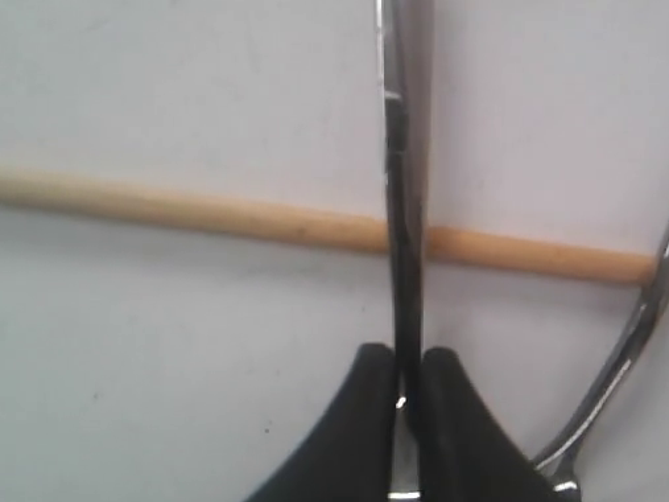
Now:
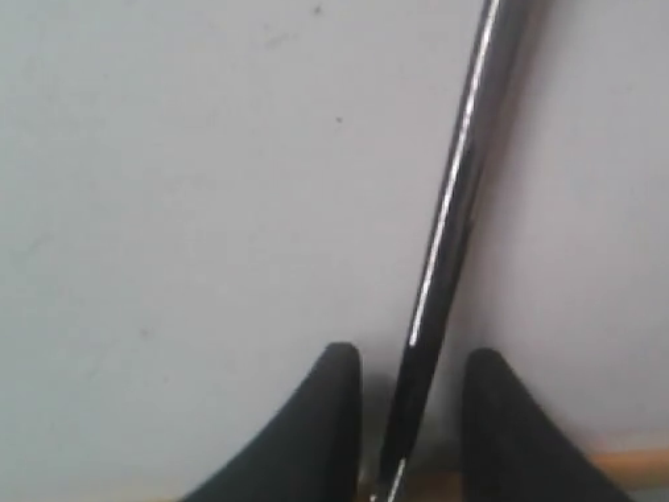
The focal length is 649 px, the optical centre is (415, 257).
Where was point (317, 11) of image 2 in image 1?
out of view
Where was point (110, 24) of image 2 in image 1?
out of view
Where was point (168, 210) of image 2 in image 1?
out of view
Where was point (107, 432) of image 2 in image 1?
[95, 98]
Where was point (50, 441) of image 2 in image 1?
[28, 88]
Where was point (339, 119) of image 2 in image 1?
out of view
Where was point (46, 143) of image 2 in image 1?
out of view
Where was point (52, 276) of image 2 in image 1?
out of view
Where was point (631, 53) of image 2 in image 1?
out of view
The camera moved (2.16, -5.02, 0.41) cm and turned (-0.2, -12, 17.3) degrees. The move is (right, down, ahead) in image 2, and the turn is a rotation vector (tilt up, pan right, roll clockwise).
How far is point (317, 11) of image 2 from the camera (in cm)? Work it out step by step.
In image 1: out of view, so can't triangulate
Depth ≈ 11.9 cm
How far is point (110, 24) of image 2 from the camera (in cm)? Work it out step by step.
In image 1: out of view, so can't triangulate
Depth ≈ 12.0 cm
